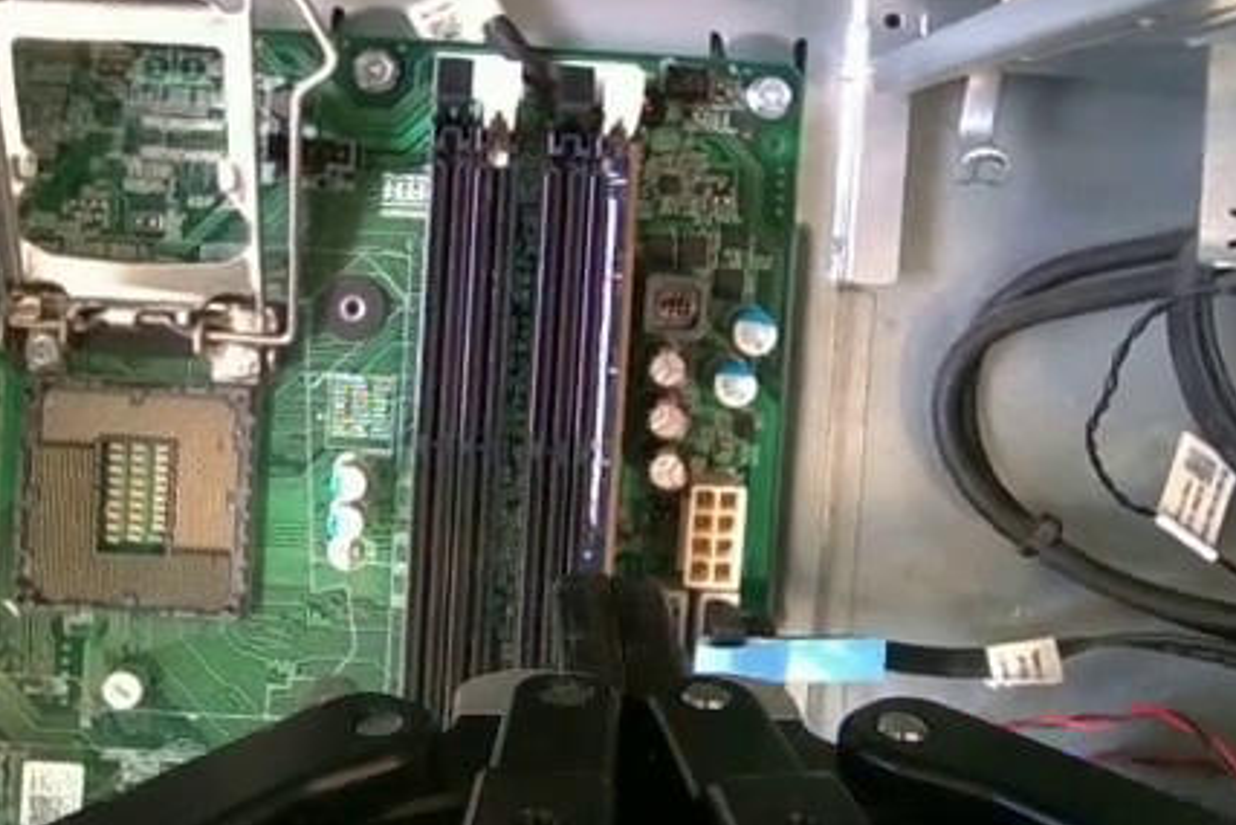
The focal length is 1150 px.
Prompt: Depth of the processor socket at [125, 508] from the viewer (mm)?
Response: Close to 210 mm.

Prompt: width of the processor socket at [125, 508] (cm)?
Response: 4.1 cm or so.

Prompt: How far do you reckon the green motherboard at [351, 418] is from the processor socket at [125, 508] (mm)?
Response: About 45 mm, straight-line.

